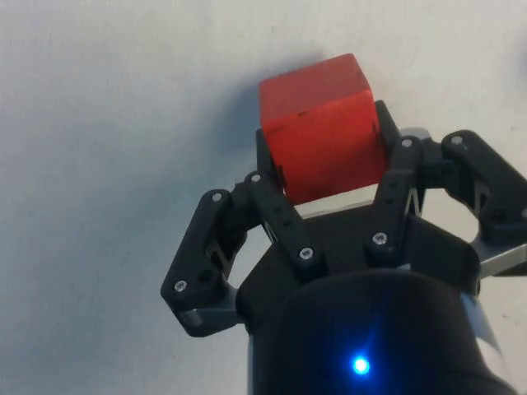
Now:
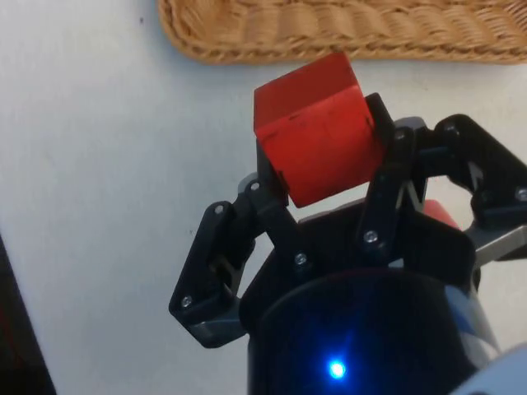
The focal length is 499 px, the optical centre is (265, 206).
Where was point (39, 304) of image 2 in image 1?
out of view
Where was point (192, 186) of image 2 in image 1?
out of view
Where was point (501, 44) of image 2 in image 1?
out of view
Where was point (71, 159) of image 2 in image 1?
out of view
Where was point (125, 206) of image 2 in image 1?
out of view
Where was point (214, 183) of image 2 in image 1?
out of view
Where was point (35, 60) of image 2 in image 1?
out of view
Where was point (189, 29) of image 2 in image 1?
out of view
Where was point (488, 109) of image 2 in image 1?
out of view
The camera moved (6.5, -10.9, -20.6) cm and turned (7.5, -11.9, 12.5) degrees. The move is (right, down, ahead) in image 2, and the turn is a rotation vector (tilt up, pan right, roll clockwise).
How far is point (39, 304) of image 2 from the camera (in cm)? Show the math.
Match in image 1: out of view, so can't triangulate
Estimated depth: about 50.5 cm
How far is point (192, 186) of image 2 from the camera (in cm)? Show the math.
Match in image 1: out of view, so can't triangulate
Estimated depth: about 45.3 cm
